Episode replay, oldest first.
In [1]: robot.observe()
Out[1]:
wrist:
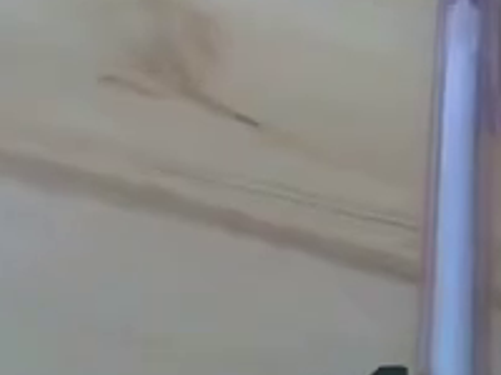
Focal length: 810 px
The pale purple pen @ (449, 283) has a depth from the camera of 4 in.
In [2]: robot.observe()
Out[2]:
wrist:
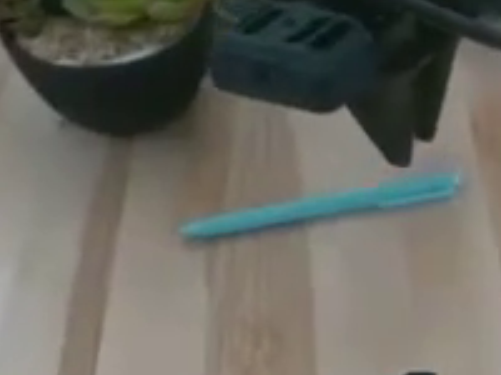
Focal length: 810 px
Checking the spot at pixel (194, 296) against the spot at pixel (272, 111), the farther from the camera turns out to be the spot at pixel (272, 111).
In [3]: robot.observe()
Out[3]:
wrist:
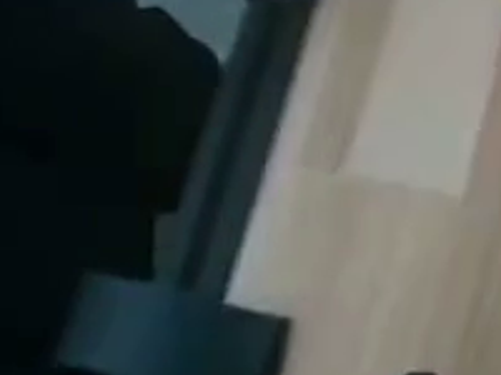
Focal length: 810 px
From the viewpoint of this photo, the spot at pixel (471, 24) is 9 in away.
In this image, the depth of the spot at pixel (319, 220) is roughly 9 in.
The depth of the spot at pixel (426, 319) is 8 in.
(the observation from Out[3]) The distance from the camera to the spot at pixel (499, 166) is 8 in.
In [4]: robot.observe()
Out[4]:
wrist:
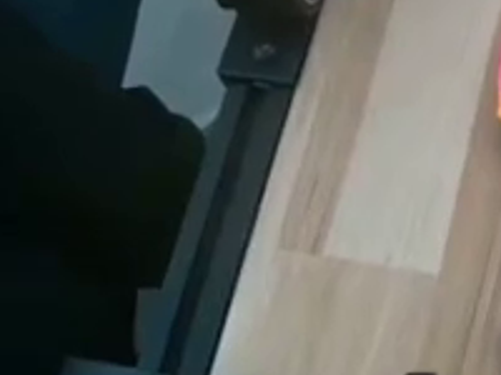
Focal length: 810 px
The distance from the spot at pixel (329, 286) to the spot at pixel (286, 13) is 3 in.
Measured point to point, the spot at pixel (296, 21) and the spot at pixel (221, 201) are 2 in apart.
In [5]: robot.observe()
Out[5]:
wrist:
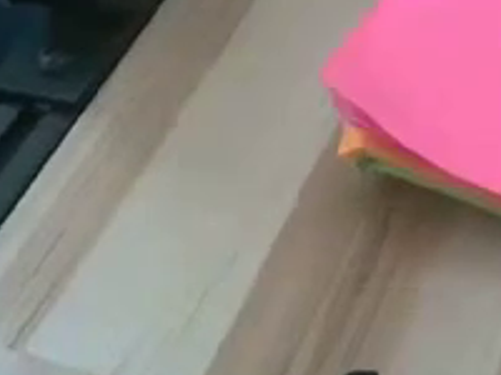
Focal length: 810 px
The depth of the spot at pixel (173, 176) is 5 in.
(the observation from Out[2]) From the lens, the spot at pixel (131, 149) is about 18 in away.
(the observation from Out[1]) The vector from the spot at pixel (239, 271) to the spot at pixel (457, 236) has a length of 1 in.
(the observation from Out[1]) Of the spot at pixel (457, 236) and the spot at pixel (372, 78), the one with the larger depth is the spot at pixel (372, 78).
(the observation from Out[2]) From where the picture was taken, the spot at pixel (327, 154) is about 17 in away.
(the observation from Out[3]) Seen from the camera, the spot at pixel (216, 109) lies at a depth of 9 in.
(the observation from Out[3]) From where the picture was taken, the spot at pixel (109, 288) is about 9 in away.
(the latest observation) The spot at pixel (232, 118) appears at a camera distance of 5 in.
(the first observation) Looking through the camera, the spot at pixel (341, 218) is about 5 in away.
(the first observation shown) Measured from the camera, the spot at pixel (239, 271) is 4 in away.
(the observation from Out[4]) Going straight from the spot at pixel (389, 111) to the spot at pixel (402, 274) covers 2 in.
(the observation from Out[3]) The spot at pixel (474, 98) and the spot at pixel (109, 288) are 4 in apart.
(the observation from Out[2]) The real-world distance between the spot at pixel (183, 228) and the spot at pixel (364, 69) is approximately 6 in.
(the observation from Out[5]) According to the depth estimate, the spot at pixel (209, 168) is 5 in from the camera.
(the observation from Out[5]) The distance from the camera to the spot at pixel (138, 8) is 6 in.
